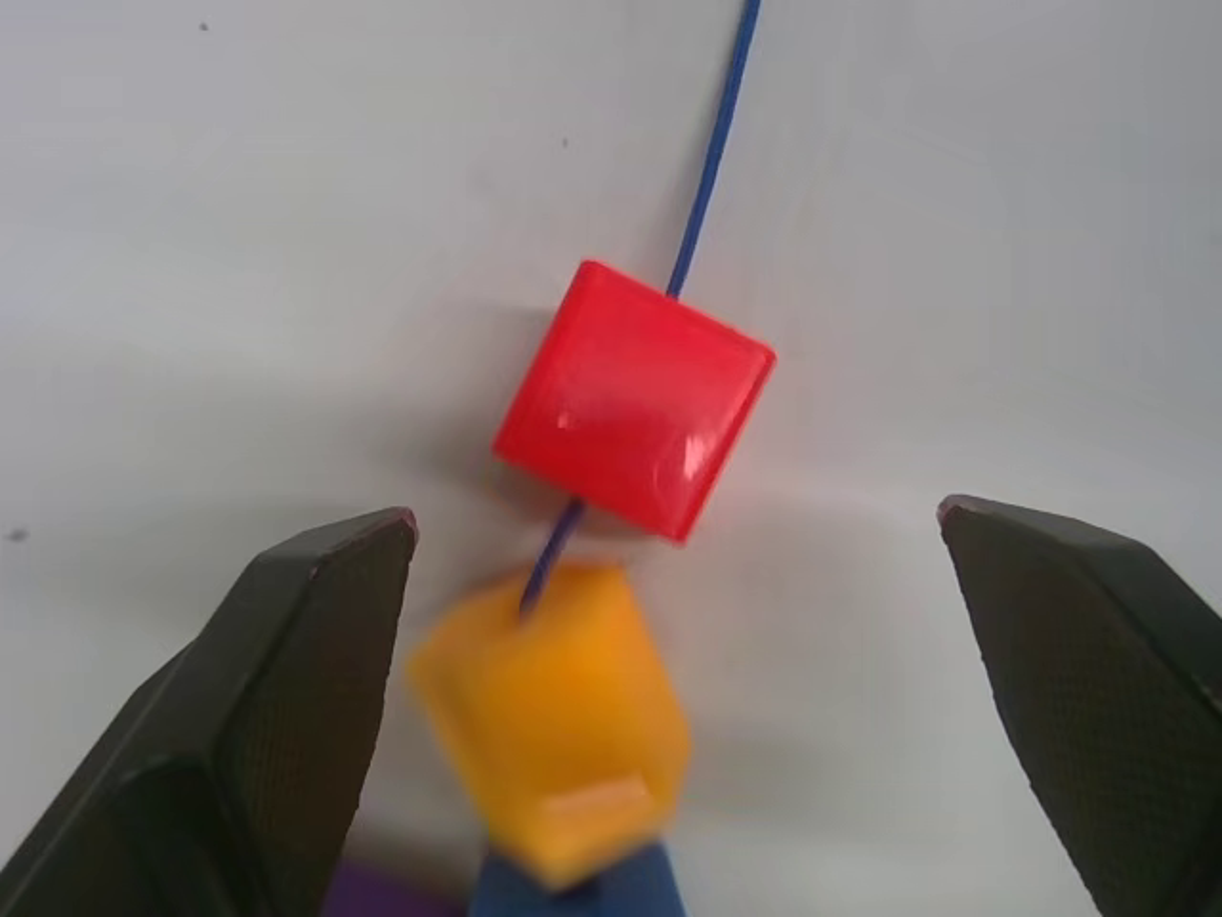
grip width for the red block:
1.1 inches
